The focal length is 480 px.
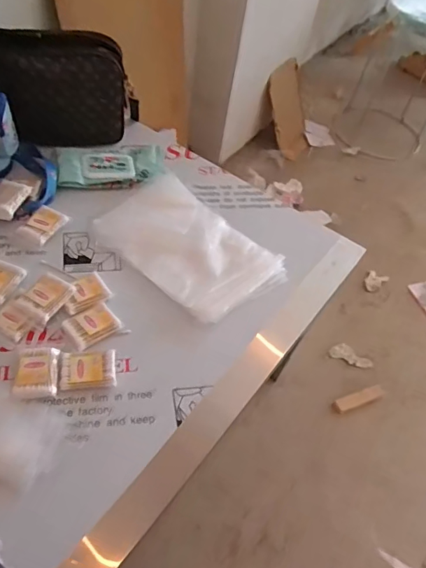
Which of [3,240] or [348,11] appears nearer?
[3,240]

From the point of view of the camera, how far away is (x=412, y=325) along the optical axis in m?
1.412

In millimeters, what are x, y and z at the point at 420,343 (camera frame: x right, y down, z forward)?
(573, 172, 1367)

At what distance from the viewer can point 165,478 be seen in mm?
569

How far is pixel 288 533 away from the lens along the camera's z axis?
3.250ft

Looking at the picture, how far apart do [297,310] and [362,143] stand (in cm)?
147.5

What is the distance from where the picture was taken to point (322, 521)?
1015 millimetres

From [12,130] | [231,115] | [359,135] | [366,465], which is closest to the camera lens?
[12,130]

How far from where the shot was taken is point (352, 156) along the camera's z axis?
6.090 feet

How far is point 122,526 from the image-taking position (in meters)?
0.522

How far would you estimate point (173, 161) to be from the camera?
0.941 meters

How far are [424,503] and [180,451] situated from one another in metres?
0.750

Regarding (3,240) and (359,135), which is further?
(359,135)

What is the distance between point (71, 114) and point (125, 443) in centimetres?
64.0

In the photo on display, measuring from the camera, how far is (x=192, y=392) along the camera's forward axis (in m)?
0.650

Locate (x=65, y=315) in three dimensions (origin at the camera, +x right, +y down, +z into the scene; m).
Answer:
(-0.217, 0.046, 0.681)

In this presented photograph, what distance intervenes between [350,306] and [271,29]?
2.929 feet

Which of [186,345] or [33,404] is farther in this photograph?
[186,345]

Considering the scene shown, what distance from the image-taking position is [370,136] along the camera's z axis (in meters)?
2.031

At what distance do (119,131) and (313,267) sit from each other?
1.499ft

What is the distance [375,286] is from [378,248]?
0.615 ft

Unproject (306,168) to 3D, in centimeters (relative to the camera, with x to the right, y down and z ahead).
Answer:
(33.1, -41.1, 182.3)

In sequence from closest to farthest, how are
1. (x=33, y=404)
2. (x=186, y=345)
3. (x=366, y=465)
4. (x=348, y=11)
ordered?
(x=33, y=404) < (x=186, y=345) < (x=366, y=465) < (x=348, y=11)
